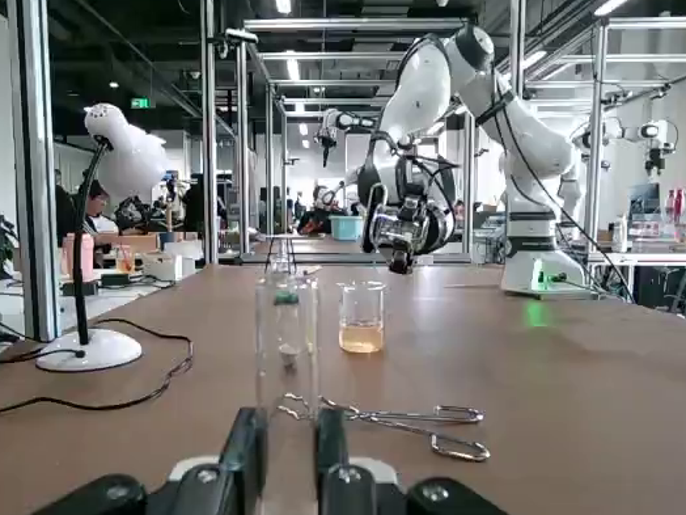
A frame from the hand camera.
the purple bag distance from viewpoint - no purple bag in view
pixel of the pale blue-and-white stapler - not found
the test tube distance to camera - 5 in
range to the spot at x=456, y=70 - 45 in
